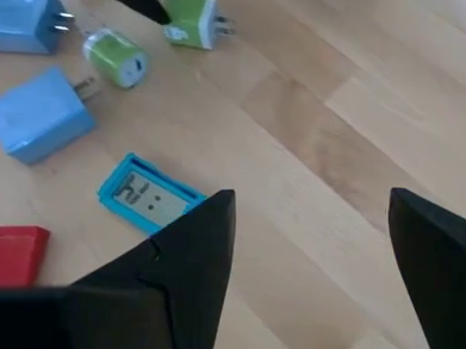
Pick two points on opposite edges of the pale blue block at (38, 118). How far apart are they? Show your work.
Real size ≈ 5.0 cm
Edge pixels: (20, 86), (57, 150)
Size in the image = sqrt((57 - 20)^2 + (150 - 86)^2) = 74 px
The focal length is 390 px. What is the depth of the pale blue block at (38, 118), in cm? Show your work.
Depth = focal length * real size / size in the image = 390 * 5.0 / 74 = 26.4 cm
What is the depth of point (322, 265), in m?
0.248
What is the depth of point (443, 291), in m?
0.077
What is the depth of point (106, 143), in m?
0.279
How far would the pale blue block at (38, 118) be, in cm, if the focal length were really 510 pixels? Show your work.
Depth = focal length * real size / size in the image = 510 * 5.0 / 74 = 34.5 cm
